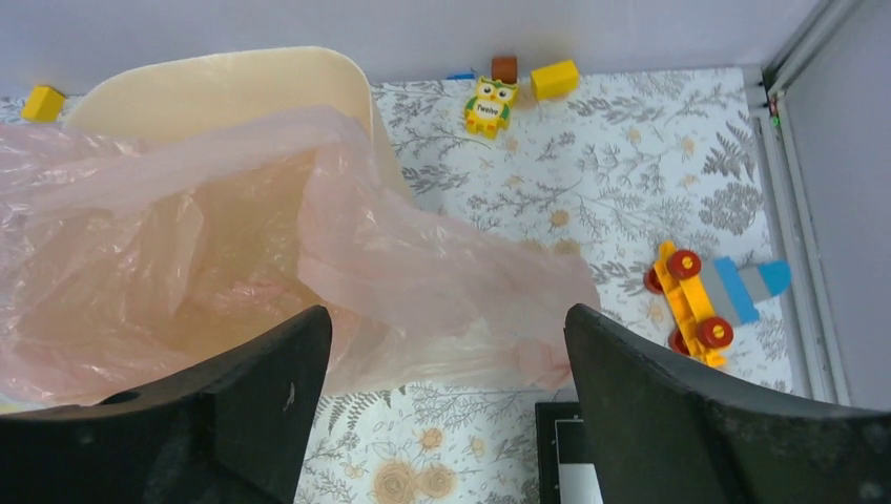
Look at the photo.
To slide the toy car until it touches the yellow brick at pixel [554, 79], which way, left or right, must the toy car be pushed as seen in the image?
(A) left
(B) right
(A) left
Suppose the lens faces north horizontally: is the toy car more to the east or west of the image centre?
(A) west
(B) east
(B) east
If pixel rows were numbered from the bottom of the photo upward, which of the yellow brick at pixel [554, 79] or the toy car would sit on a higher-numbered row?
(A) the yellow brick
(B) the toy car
(A) the yellow brick
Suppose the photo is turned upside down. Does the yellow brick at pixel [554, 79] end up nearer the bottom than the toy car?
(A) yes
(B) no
(A) yes
